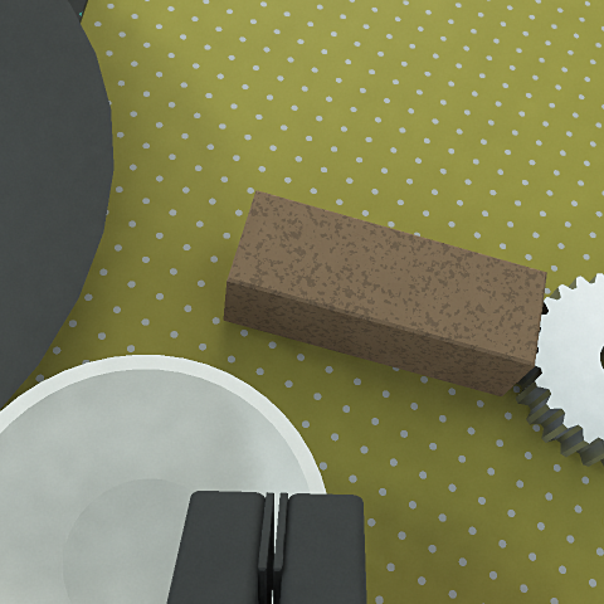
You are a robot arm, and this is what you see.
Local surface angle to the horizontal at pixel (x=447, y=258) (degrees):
0
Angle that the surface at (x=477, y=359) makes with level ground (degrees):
90
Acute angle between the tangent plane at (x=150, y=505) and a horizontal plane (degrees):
0
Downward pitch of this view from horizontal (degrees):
65
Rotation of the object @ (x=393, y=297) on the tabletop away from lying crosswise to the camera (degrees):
14
